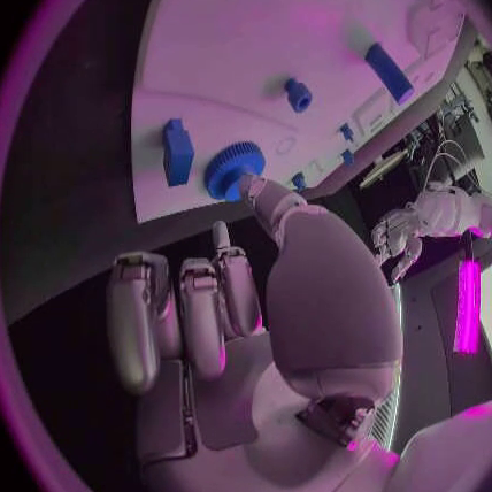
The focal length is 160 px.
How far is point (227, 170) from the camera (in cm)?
12.2
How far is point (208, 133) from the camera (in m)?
0.094
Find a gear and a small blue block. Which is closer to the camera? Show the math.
Gear: at (233, 171), depth ≈ 12.5 cm
Small blue block: at (178, 153), depth ≈ 6.6 cm
Comparison: 6.6 < 12.5
Closer to the camera: small blue block
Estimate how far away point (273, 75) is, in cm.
7.6
